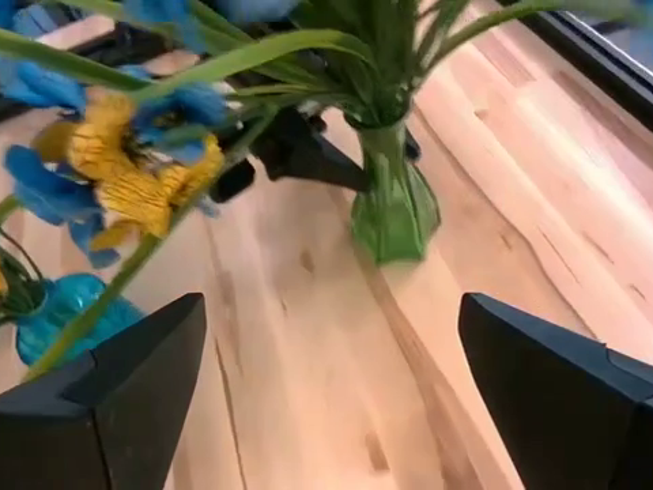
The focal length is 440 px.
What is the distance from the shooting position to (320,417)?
28.1 cm

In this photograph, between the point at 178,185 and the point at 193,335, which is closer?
the point at 193,335

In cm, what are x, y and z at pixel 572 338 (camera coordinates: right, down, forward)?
(4.4, 1.7, 8.2)

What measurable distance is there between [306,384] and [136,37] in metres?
0.50

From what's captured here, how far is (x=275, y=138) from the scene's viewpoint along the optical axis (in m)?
0.26

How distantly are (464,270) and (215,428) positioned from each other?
0.20 metres

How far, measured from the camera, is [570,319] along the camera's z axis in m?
0.28

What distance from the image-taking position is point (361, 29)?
18.8cm

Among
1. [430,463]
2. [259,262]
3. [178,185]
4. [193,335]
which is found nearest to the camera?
[193,335]

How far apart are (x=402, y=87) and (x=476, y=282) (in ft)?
0.51

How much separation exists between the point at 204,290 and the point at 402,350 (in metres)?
0.16

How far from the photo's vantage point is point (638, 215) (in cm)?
31.0

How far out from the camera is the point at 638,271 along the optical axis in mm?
290

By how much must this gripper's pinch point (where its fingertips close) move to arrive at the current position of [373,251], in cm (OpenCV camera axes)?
(2.9, -1.3, 21.1)

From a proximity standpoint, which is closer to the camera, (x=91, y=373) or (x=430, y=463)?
(x=91, y=373)

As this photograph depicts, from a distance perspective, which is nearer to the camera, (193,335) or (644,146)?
(193,335)

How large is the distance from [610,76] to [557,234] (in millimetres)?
151

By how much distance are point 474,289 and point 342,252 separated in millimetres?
98

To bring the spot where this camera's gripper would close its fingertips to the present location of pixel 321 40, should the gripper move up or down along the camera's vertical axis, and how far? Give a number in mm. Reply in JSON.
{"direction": "up", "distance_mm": 93}

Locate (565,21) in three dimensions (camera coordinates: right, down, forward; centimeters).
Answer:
(21.4, -20.2, 40.3)

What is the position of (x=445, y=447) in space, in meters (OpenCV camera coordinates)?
(0.068, 0.117, 0.259)

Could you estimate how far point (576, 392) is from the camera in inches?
2.81

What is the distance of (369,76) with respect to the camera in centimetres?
20.2

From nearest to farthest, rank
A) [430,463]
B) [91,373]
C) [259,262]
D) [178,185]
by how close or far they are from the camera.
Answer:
[91,373] → [178,185] → [430,463] → [259,262]

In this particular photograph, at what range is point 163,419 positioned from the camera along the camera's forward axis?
0.261ft

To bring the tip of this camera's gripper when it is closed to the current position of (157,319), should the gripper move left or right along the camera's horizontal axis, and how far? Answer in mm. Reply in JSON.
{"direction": "left", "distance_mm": 38}

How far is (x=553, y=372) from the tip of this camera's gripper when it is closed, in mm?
48
